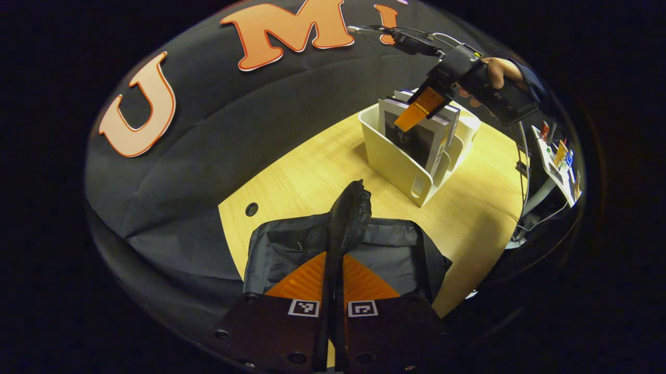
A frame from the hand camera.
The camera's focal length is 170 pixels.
The surface at column 362, row 279 and the surface at column 445, row 214 are 14.2 inches apart.
Relative to the camera, the surface at column 445, row 214 sits at a depth of 13.6 inches.
The surface at column 296, row 203 has a depth from the camera of 18.0 inches.
Of the surface at column 286, row 69 and the surface at column 360, row 80, the lower depth value goes to the surface at column 286, row 69.
